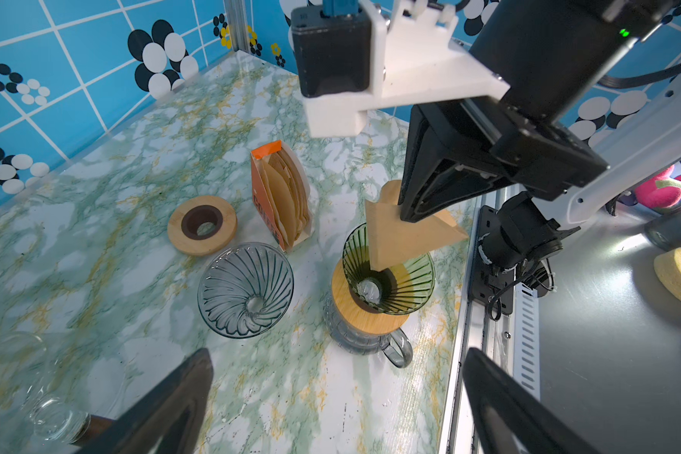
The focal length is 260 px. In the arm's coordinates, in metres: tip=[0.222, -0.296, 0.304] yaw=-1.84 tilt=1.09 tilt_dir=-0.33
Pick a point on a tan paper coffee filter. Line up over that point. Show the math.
Tan paper coffee filter: at (400, 240)
Where the gripper would land: (305, 396)
Gap right in the picture: about 0.065 m
Gap up in the picture: about 0.094 m
Picture right, in the arm's axes = (cos(yaw), sin(yaw)) = (cos(-1.84), sin(-1.84)) = (-0.266, -0.964)
Picture up, in the arm's axes = (-sin(yaw), cos(yaw)) = (0.964, -0.266)
Move = gap right * picture right + gap up * picture up = 0.065 * (-0.266, -0.964) + 0.094 * (0.964, -0.266) = (0.073, -0.088) m
Goal = tip + move = (0.222, -0.296) + (0.073, -0.088) = (0.295, -0.384) m
Distance to move = sqrt(0.073^2 + (-0.088)^2) = 0.114 m
Lined up already (within 0.02 m)? 0.114 >= 0.02, so no
